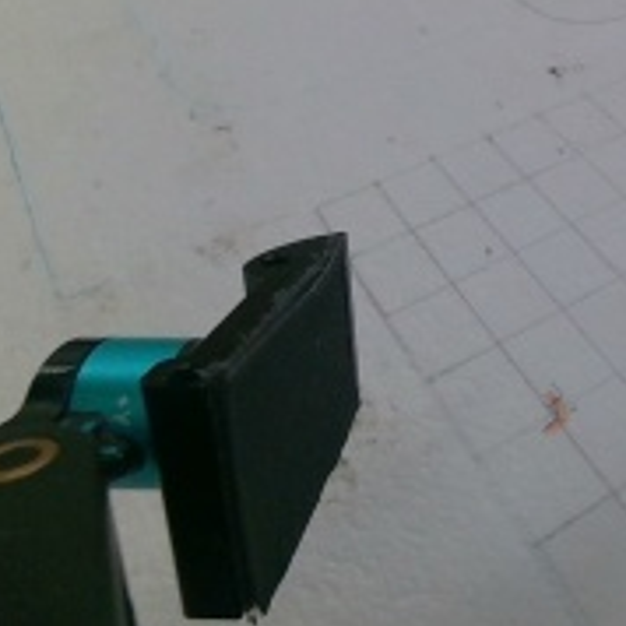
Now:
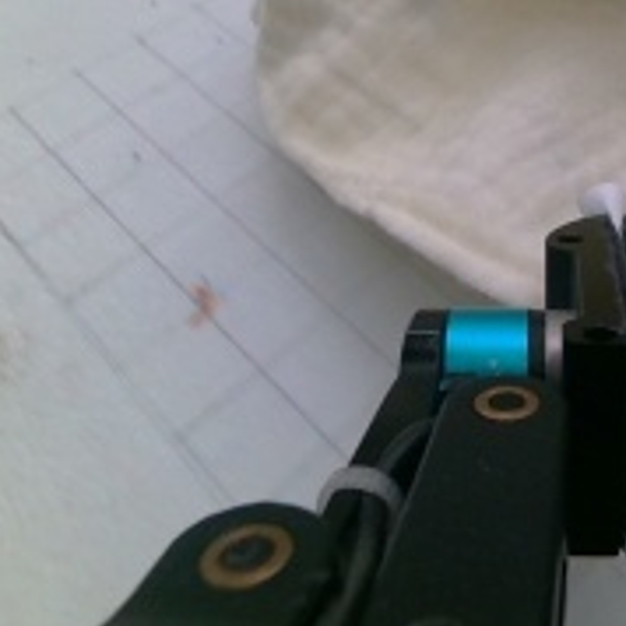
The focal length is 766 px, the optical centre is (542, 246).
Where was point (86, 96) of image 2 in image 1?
[441, 183]
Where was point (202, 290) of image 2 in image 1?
[554, 397]
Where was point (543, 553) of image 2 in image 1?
on the gripper
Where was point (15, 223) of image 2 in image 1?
[382, 293]
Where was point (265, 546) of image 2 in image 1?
on the gripper
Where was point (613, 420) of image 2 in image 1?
on the gripper
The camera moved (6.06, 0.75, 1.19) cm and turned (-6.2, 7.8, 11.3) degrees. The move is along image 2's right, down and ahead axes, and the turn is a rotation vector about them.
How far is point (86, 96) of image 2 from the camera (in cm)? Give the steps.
Same point in image 1: (441, 183)
Lens distortion: small
Corrected for the turn = (441, 183) rotated by (6.2, -7.8, -11.3) degrees = (311, 128)
Disparity in x = 311 - 86 = 225 px
Pixels from centre = 311 - 542 = -231 px
Depth = (focal length * move right - pixels from centre * move ahead) / disparity = (766 * 6.06 - (-231) * 1.19) / 225 = (4641.96 - (-274.89)) / 225 = 4916.85 / 225 = 21.9 cm
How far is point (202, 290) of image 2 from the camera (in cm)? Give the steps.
Same point in image 1: (554, 397)
Lens distortion: small
Corrected for the turn = (554, 397) rotated by (6.2, -7.8, -11.3) degrees = (472, 318)
Disparity in x = 472 - 202 = 270 px
Pixels from centre = 472 - 542 = -70 px
Depth = (focal length * move right - pixels from centre * move ahead) / disparity = (766 * 6.06 - (-70) * 1.19) / 270 = (4641.96 - (-83.3)) / 270 = 4725.26 / 270 = 17.5 cm
